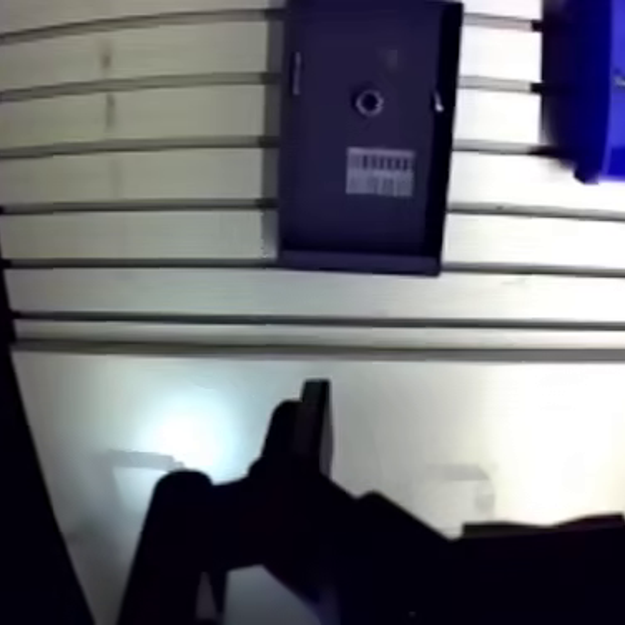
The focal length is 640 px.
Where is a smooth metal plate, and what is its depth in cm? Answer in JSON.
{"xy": [506, 401], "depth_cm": 55.5}
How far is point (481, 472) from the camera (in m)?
0.585
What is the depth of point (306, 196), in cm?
48.4
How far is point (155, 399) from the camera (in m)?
0.546
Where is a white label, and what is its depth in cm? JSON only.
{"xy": [381, 172], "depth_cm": 47.8}
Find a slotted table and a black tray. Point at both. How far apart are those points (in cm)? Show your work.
Slotted table: pixel (173, 300), depth ≈ 52.1 cm
Black tray: pixel (366, 218), depth ≈ 49.1 cm
Gap across the image ≈ 17.5 cm
Depth gap = 52.1 − 49.1 = 3.0 cm
Straight-line distance = √(gap across the image² + depth gap²) = √(17.5² + 3.0²) = 17.8 cm
